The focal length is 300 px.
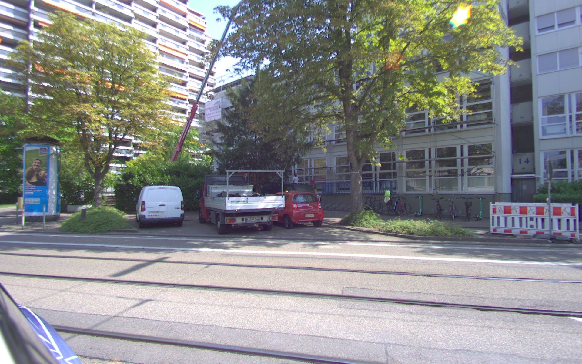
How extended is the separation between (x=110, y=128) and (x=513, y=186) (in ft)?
89.7

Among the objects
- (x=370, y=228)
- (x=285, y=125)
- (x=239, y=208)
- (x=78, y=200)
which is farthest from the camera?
(x=78, y=200)

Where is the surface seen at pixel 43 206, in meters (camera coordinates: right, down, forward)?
(-12.33, 1.23, 15.33)

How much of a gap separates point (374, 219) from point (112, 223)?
10218mm

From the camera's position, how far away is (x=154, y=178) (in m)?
19.8

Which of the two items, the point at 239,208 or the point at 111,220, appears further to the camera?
the point at 111,220

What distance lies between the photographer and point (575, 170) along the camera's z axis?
2014cm

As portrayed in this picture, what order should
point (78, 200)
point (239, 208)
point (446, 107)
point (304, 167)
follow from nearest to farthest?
point (239, 208) → point (446, 107) → point (78, 200) → point (304, 167)

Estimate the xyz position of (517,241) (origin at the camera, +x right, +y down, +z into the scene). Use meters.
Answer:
(6.42, 1.64, 8.40)

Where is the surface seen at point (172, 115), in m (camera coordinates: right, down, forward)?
(-6.18, -3.47, 16.45)

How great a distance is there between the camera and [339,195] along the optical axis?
21.6m

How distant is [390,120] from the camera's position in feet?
38.9

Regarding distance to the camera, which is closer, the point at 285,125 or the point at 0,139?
the point at 285,125

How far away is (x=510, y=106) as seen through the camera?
2302 centimetres

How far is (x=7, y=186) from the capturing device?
31.1 metres

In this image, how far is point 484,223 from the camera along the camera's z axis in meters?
13.7

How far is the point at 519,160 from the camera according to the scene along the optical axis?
22672 mm

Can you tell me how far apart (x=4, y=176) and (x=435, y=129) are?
43.7m

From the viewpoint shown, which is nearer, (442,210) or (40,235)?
(40,235)

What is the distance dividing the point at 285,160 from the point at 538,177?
18399mm

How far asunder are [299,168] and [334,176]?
3078 mm

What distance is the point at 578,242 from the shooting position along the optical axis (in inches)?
324

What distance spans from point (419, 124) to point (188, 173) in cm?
1637
